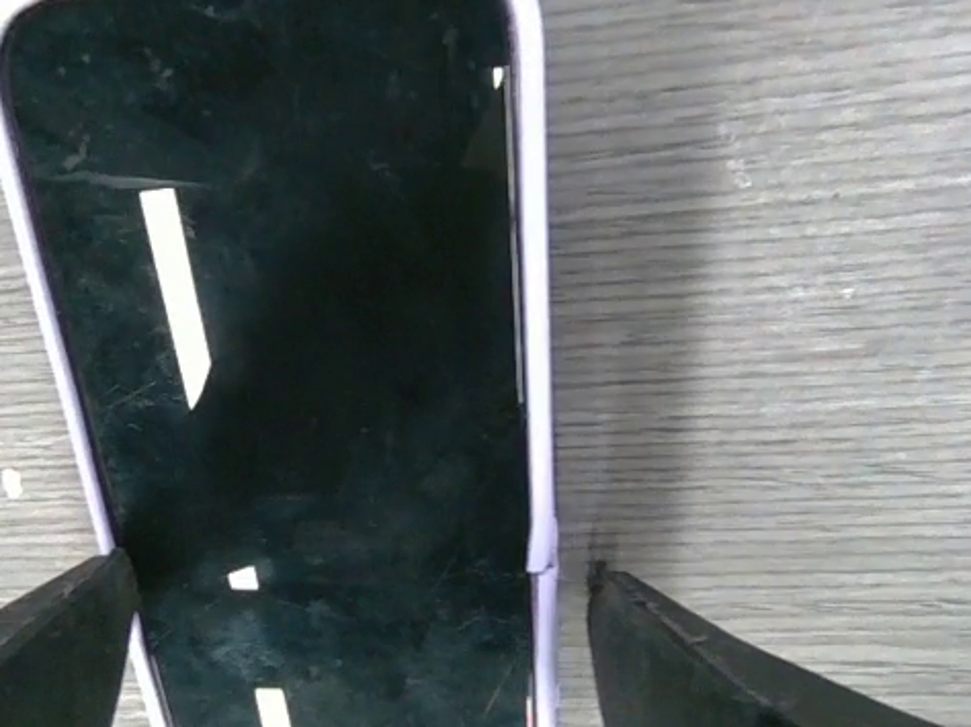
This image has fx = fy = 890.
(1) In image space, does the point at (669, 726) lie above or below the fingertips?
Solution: In the image, the point at (669, 726) is below the fingertips.
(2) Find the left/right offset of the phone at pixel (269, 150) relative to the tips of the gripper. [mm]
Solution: About 11 mm left, I think.
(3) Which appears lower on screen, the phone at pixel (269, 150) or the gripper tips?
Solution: In the photo, the gripper tips appear lower than the phone at pixel (269, 150).
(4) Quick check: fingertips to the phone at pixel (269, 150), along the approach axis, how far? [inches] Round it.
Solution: Approximately 1 in.
